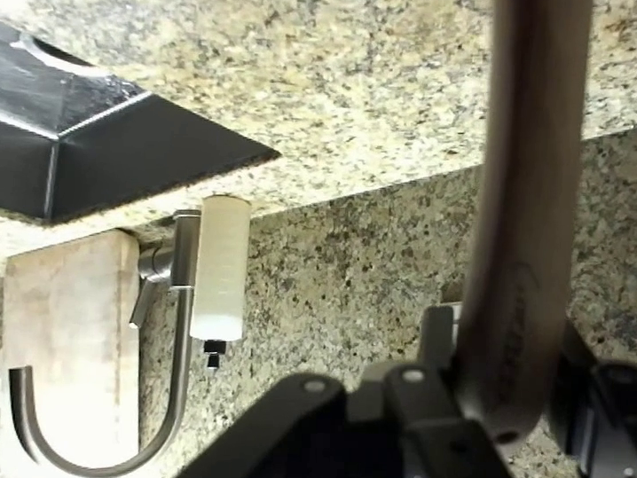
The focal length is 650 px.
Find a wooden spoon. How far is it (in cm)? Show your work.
Position in the image: (541, 125)
Edges: (481, 198), (576, 208)
Size in pixels = √((576 - 481)² + (208 - 198)²) = 96 px
Physical size ≈ 2.0 cm
Depth = focal length · physical size / size in pixels = 650 · 2.0 / 96 = 13.5 cm
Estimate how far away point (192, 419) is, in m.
0.91
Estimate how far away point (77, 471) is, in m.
0.74
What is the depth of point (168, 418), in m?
0.83
